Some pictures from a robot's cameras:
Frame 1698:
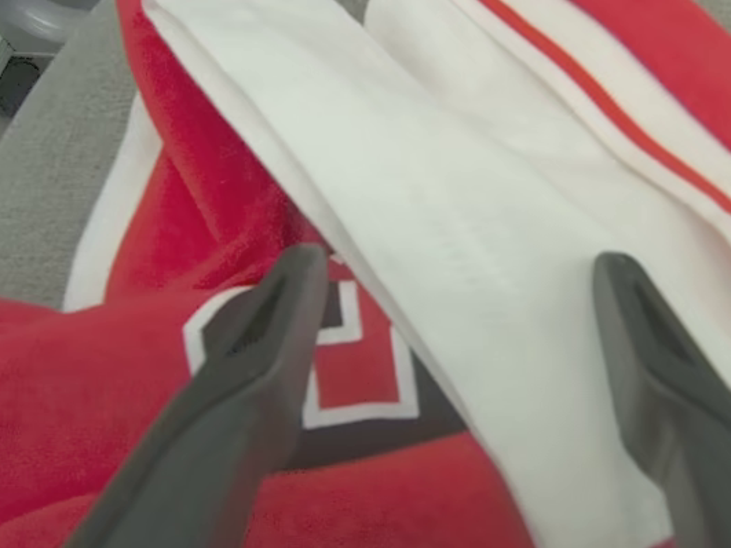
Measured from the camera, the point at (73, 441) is 0.125 meters away.
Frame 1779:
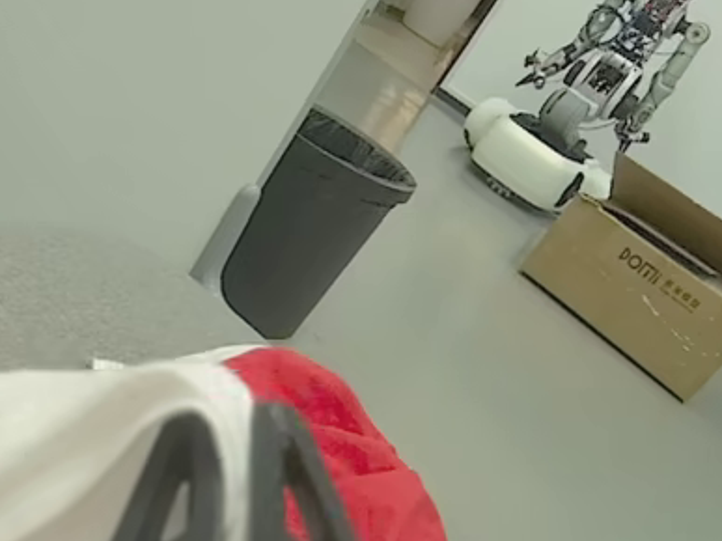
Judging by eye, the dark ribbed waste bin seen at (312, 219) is 1.327 meters from the camera.
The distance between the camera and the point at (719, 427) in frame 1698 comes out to 0.071 meters.
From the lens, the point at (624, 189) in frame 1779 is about 2.820 meters away.
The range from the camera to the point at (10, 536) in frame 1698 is 0.124 meters.
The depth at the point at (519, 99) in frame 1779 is 4.092 meters.
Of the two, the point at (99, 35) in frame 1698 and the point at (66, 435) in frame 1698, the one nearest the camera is the point at (66, 435) in frame 1698.
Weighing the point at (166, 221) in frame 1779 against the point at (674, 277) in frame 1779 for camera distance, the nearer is the point at (166, 221) in frame 1779.
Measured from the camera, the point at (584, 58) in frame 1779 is 3.832 meters away.
